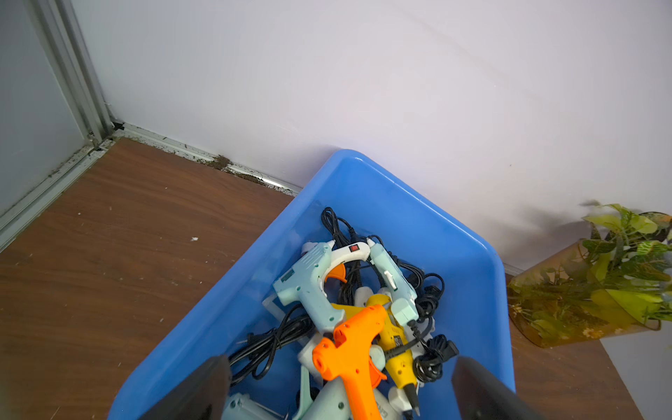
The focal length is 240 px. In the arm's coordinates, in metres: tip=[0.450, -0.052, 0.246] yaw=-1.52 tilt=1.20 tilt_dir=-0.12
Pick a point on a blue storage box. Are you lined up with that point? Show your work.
Blue storage box: pixel (381, 206)
Spot straight below the gripper: (261, 406)
Offset right in the image ≈ 0.146 m
Offset up in the image ≈ 0.265 m
Image right, in the arm's axes = (cos(yaw), sin(yaw)) = (cos(-1.52), sin(-1.52)) = (0.051, -0.999)
Image up, in the arm's axes = (-sin(yaw), cos(yaw)) = (0.999, 0.051)
Move = offset right × image right + offset up × image up = 0.146 × (0.051, -0.999) + 0.265 × (0.999, 0.051) = (0.272, -0.132) m
New position = tip + move = (0.450, -0.052) + (0.272, -0.132) = (0.722, -0.184) m
Distance to move = √(0.272² + (-0.132)²) = 0.302 m
Lined up (within 0.02 m)? 0.302 ≥ 0.02, so no
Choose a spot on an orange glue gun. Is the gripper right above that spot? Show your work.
Orange glue gun: pixel (341, 357)
Spot straight below the gripper: (261, 406)
Offset right in the image ≈ 0.060 m
Offset up in the image ≈ 0.033 m
Image right, in the arm's axes = (cos(yaw), sin(yaw)) = (cos(-1.52), sin(-1.52)) = (0.051, -0.999)
Image up, in the arm's axes = (-sin(yaw), cos(yaw)) = (0.999, 0.051)
Move = offset right × image right + offset up × image up = 0.060 × (0.051, -0.999) + 0.033 × (0.999, 0.051) = (0.036, -0.058) m
New position = tip + move = (0.450, -0.052) + (0.036, -0.058) = (0.486, -0.110) m
Distance to move = √(0.036² + (-0.058)²) = 0.068 m
Lined up (within 0.02 m)? 0.068 ≥ 0.02, so no
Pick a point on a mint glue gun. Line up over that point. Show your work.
Mint glue gun: pixel (299, 285)
Spot straight below the gripper: (261, 406)
Offset right in the image ≈ 0.023 m
Offset up in the image ≈ 0.116 m
Image right, in the arm's axes = (cos(yaw), sin(yaw)) = (cos(-1.52), sin(-1.52)) = (0.051, -0.999)
Image up, in the arm's axes = (-sin(yaw), cos(yaw)) = (0.999, 0.051)
Move = offset right × image right + offset up × image up = 0.023 × (0.051, -0.999) + 0.116 × (0.999, 0.051) = (0.117, -0.017) m
New position = tip + move = (0.450, -0.052) + (0.117, -0.017) = (0.567, -0.069) m
Distance to move = √(0.117² + (-0.017)²) = 0.118 m
Lined up to begin with (within 0.02 m)? 0.118 ≥ 0.02, so no
